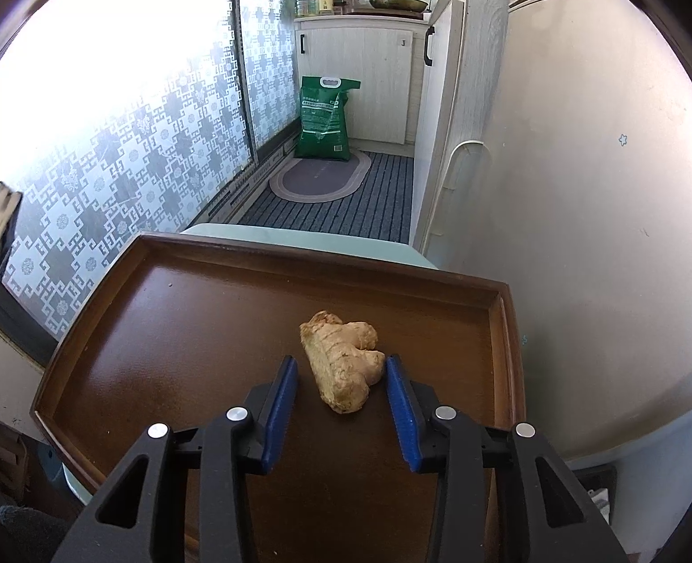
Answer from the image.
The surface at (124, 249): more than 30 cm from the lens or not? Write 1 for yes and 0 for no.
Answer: 0
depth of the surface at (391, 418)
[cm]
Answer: about 11.0 cm
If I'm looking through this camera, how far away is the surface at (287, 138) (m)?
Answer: about 1.173 m
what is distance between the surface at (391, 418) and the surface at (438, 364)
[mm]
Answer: about 37 mm
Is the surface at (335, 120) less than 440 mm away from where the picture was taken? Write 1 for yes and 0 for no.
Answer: 0
